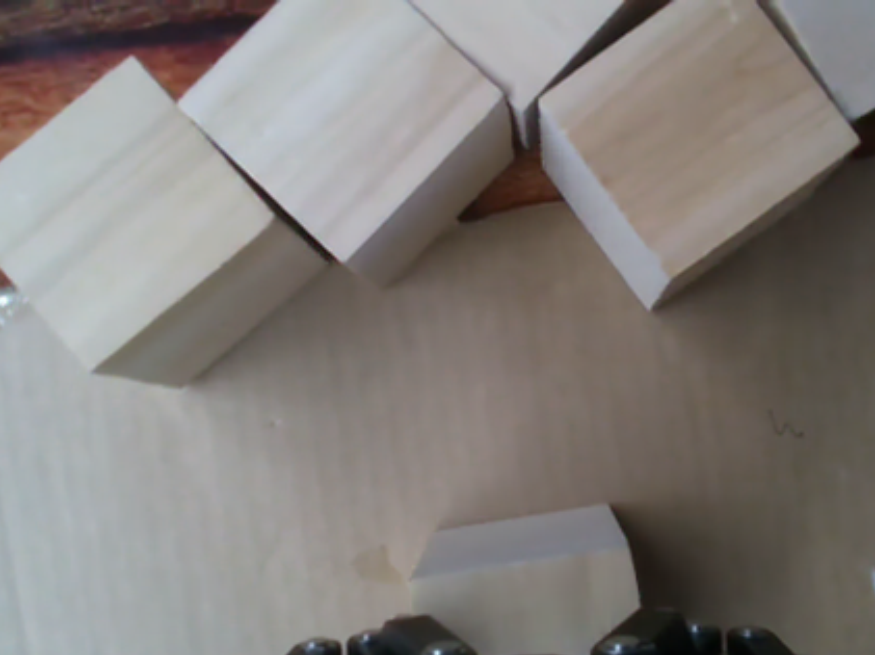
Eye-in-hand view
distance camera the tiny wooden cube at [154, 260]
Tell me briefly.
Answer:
I'd say 237 millimeters.
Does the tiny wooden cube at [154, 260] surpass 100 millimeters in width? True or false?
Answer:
False.
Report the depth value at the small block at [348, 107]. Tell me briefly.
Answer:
Looks like 240 millimeters.
